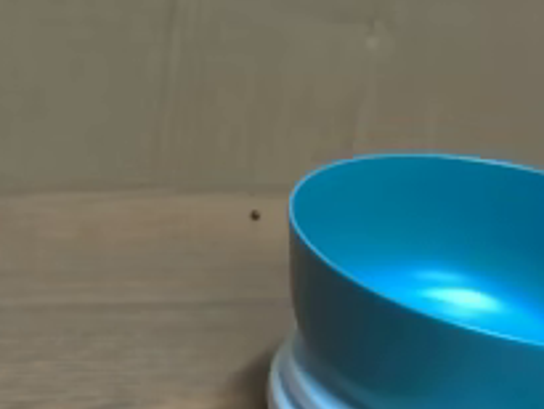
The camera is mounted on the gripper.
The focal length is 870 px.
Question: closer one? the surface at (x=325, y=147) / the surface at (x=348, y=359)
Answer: surface at (x=348, y=359)

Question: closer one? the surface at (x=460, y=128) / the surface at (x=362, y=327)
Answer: surface at (x=362, y=327)

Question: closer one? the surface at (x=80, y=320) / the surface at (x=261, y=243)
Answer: surface at (x=80, y=320)

